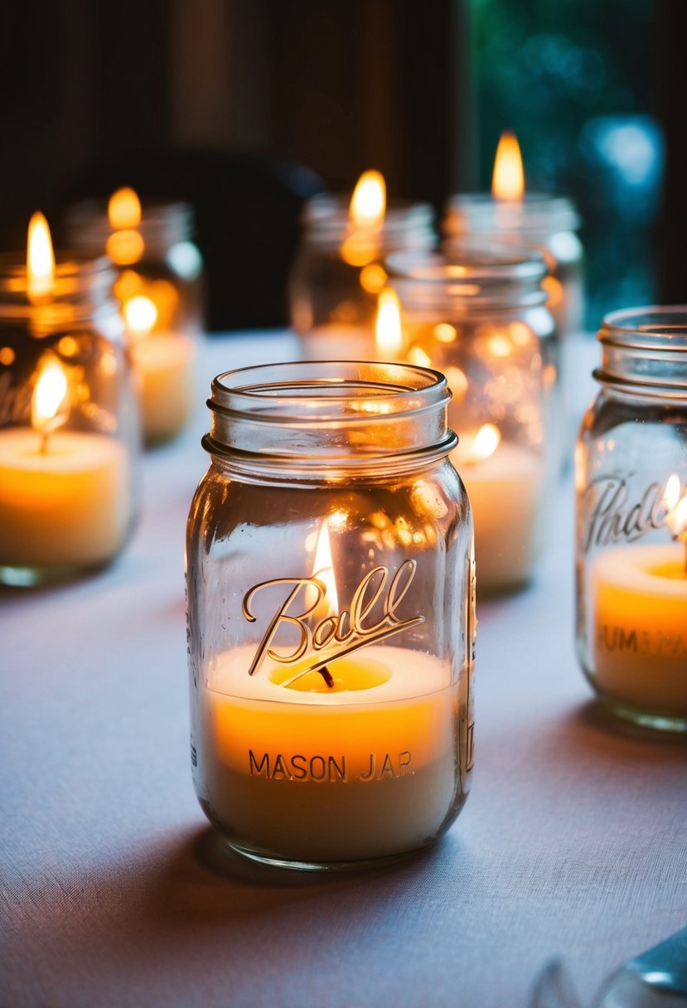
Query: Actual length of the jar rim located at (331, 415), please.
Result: ~66 mm
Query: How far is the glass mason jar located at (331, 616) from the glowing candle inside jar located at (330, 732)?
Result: ~33 mm
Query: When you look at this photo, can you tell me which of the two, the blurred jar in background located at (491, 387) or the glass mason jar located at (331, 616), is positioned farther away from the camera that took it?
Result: The blurred jar in background
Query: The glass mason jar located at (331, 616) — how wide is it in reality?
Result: ~79 mm
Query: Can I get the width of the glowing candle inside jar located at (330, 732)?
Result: ~73 mm
